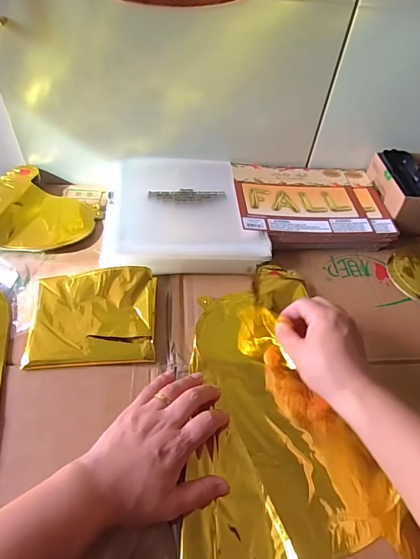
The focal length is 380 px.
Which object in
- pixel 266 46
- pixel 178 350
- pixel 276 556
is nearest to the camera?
pixel 276 556

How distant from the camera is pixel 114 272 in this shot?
0.478 m

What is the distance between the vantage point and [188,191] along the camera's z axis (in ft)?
1.928

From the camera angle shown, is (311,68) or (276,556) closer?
(276,556)

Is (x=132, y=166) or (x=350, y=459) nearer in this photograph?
(x=350, y=459)

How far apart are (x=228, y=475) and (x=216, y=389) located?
0.261 feet

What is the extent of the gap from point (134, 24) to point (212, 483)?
52.7cm

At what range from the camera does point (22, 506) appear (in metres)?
0.268

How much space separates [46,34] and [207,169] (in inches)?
10.99

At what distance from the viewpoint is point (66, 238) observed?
54.3 cm

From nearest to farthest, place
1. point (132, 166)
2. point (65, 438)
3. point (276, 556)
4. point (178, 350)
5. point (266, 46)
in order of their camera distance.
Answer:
point (276, 556), point (65, 438), point (178, 350), point (266, 46), point (132, 166)

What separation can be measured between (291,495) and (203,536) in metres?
0.086

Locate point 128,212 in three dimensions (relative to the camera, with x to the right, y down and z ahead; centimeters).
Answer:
(-11.6, -9.6, 54.0)

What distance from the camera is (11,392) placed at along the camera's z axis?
0.391 meters

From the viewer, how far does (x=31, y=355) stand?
0.412m

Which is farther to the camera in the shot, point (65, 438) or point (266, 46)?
point (266, 46)

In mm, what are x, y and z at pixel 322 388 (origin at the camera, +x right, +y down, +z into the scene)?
(105, 102, 352)

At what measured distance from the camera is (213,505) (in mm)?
341

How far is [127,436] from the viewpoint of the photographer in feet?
1.089

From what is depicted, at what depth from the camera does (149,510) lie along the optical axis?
1.008 ft

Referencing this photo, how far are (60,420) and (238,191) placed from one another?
1.292 feet

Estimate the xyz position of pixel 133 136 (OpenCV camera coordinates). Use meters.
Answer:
(-0.117, -0.220, 0.582)

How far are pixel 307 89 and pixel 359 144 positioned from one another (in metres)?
0.168
